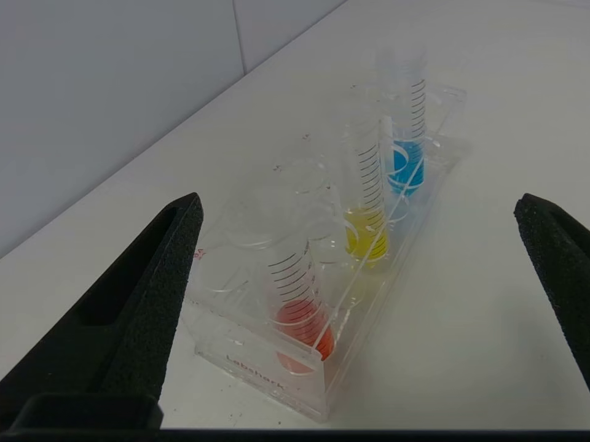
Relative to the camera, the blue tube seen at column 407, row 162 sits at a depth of 271 mm.
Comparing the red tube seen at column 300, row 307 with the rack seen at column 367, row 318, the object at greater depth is the rack.
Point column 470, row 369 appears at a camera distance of 224 mm.
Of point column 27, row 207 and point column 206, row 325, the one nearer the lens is point column 206, row 325.
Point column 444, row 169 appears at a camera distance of 344 mm.
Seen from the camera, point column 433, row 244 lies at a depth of 288 mm.
